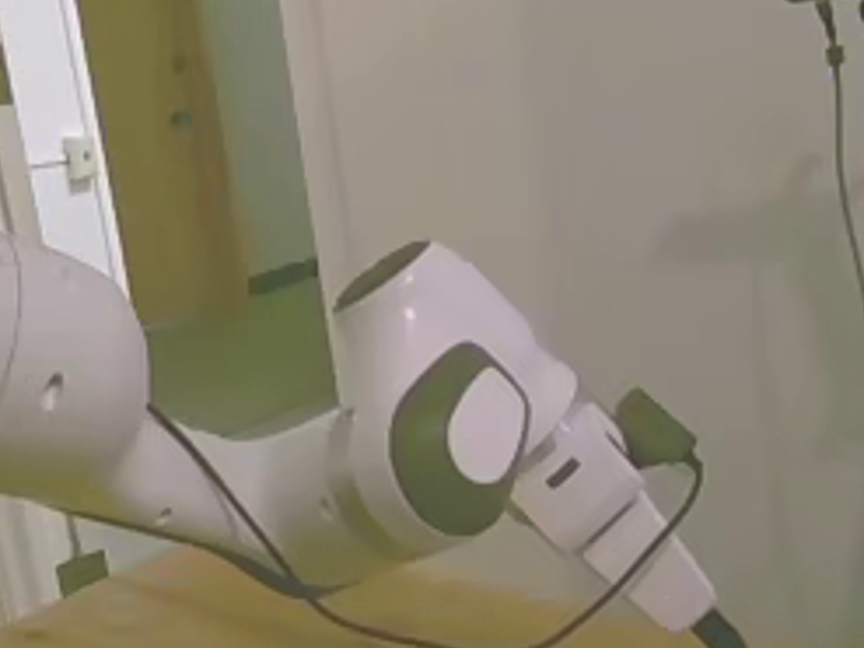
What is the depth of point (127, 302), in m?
0.592
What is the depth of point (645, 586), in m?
0.758
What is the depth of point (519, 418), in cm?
73.2
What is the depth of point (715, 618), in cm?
86.7
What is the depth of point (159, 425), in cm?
72.1
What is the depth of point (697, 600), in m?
0.764
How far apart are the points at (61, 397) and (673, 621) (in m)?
0.377
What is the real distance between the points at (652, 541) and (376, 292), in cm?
20.2
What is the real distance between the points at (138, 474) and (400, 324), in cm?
15.7
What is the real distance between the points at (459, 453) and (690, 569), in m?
0.158
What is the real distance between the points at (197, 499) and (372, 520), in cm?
9.5
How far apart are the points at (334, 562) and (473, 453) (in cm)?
10.5
